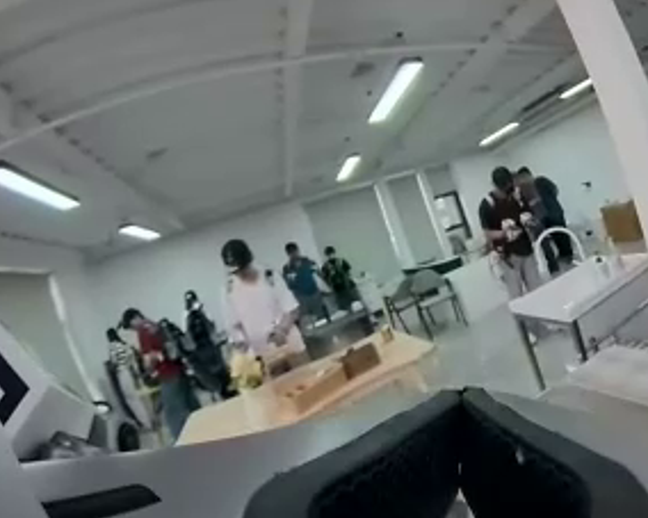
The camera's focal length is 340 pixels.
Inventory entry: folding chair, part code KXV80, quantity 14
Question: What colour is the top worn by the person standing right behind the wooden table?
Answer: The person's top is white.

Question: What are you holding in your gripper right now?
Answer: I don't appear to be holding anything.

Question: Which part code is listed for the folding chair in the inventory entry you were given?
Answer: KXV80

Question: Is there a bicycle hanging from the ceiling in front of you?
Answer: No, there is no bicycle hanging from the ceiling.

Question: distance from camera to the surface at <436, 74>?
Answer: Approx. 3.22m.

